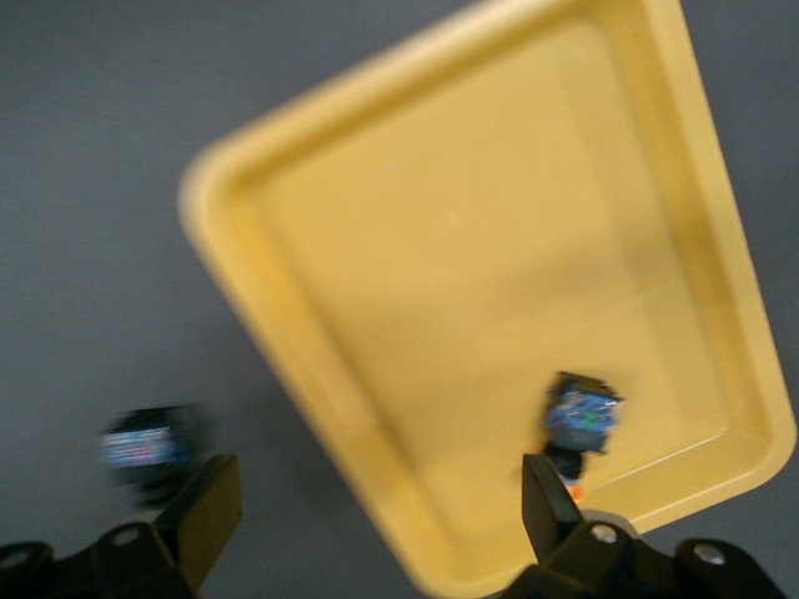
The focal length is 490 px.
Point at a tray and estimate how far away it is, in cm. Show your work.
Location: (475, 250)
Endpoints: (281, 379), (734, 200)
Size in the image = √((734 - 281)² + (379 - 200)²) = 487 px
Physical size ≈ 26.8 cm
Distance from the camera = focal length × physical size / size in the image = 490 × 26.8 / 487 = 27.0 cm
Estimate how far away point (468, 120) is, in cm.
26.7
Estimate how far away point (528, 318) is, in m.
0.30
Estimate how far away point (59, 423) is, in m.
0.32
